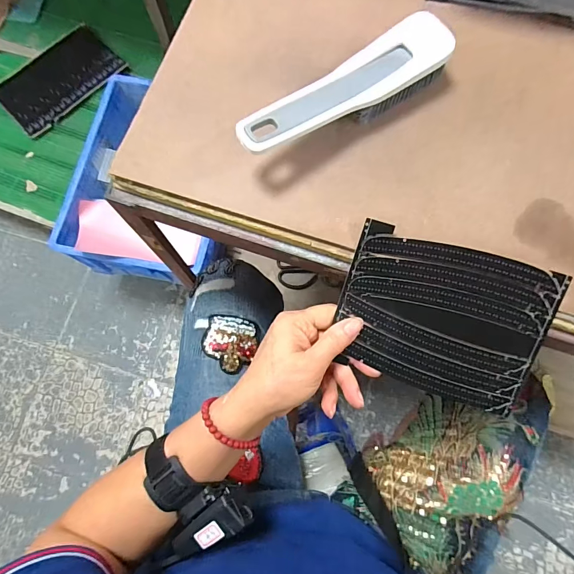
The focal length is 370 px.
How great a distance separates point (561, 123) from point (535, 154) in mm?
42

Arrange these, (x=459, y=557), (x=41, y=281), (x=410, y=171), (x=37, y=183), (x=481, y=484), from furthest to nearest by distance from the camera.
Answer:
(x=41, y=281) → (x=37, y=183) → (x=481, y=484) → (x=459, y=557) → (x=410, y=171)

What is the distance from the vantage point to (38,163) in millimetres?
1063

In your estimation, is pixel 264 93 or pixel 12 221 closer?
pixel 264 93

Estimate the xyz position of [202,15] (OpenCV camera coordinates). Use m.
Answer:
(-0.078, -0.246, 0.351)

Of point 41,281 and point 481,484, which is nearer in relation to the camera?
point 481,484

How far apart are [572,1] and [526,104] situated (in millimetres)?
96

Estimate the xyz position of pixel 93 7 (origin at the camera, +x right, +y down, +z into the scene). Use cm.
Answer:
(-63.9, -91.3, 126.3)

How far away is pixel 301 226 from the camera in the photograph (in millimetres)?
304

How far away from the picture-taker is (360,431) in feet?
3.164

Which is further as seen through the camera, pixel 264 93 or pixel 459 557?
pixel 459 557

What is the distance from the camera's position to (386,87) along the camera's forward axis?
1.007 ft

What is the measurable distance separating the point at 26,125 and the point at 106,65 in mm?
302

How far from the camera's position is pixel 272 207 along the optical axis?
0.308m

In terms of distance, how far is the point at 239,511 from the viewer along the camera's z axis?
0.288m

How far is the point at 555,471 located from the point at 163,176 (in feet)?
3.730

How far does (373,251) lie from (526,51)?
0.249 m

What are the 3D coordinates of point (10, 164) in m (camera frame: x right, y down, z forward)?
(-0.778, -0.341, 1.047)

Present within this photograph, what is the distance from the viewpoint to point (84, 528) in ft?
0.929

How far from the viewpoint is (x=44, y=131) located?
1.083 metres

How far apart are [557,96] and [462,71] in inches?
3.55

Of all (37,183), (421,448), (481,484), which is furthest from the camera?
(37,183)

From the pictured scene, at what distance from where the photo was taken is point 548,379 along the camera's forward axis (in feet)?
2.484
